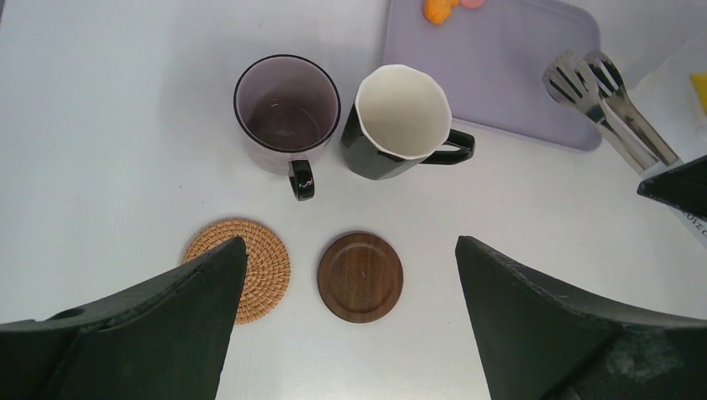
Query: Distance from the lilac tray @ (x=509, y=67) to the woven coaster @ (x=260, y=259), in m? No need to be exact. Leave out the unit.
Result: 0.39
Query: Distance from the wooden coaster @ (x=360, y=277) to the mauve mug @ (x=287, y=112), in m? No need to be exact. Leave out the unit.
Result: 0.19
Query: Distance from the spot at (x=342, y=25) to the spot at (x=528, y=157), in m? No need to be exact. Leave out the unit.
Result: 0.28
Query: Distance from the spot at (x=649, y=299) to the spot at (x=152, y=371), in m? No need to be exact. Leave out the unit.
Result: 0.56
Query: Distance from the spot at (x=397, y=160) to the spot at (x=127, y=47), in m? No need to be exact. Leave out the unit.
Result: 0.30
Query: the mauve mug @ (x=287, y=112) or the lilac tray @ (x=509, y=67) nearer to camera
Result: mauve mug
